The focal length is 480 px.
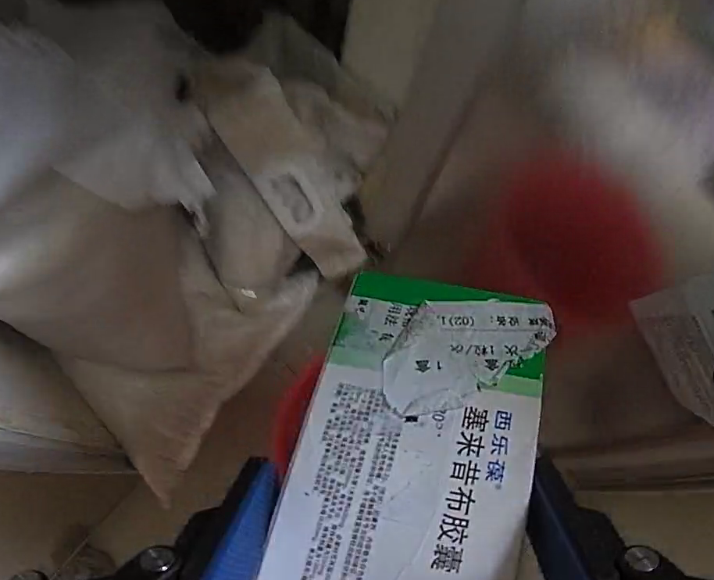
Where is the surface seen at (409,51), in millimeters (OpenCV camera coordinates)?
(32, -158, 286)

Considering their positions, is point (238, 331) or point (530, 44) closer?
point (530, 44)

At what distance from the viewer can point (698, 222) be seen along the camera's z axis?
209 mm

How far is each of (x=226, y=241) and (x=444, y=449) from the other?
1.332ft

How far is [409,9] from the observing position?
0.261 meters

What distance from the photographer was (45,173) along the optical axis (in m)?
0.198

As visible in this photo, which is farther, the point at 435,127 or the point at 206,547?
the point at 435,127

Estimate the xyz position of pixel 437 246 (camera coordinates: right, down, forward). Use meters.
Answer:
(0.072, -0.040, 0.429)

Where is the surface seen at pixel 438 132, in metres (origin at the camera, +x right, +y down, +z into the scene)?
(0.056, -0.112, 0.323)

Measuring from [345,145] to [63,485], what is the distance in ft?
1.700

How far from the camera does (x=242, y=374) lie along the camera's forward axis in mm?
509

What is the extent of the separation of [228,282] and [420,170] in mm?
238

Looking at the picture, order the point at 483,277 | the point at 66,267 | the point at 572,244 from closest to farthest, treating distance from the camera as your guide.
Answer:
the point at 66,267 → the point at 572,244 → the point at 483,277

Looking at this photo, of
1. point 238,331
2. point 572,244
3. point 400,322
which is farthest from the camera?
point 238,331

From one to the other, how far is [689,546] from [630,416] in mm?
211

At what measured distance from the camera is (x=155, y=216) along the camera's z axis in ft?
0.996

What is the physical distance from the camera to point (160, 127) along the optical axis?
23.3 centimetres

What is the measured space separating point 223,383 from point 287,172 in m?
0.241

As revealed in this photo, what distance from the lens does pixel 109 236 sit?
27.2 cm

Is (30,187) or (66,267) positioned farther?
(66,267)

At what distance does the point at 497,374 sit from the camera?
10.8 centimetres

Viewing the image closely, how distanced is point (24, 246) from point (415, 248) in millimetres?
339

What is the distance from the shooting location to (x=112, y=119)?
8.18 inches
